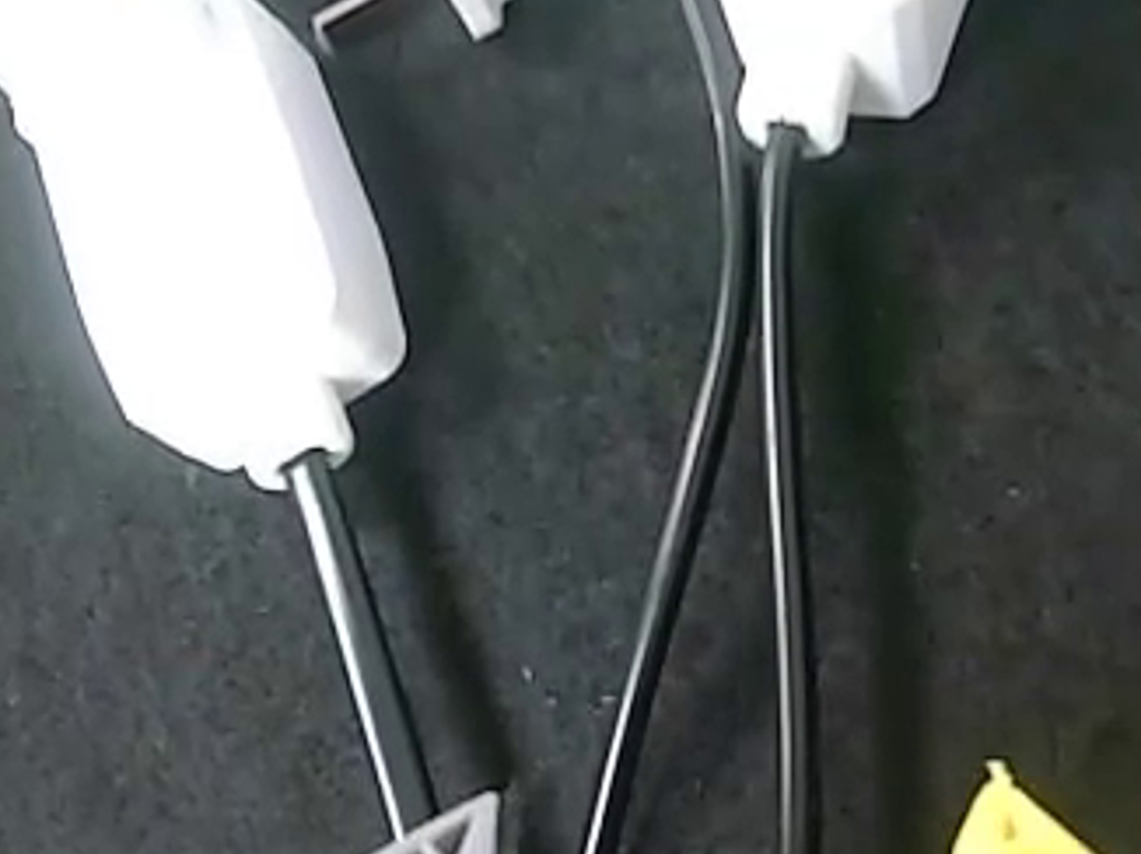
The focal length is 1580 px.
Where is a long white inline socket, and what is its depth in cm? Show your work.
Position in the image: (194, 197)
Opposite edges: (33, 153), (273, 16)
Size in pixels = √((273 − 33)² + (153 − 16)²) = 276 px
Physical size ≈ 3.0 cm
Depth = focal length × physical size / size in pixels = 1580 × 3.0 / 276 = 17.2 cm
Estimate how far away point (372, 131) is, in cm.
18.7
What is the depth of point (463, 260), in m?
0.18
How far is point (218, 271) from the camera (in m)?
0.17
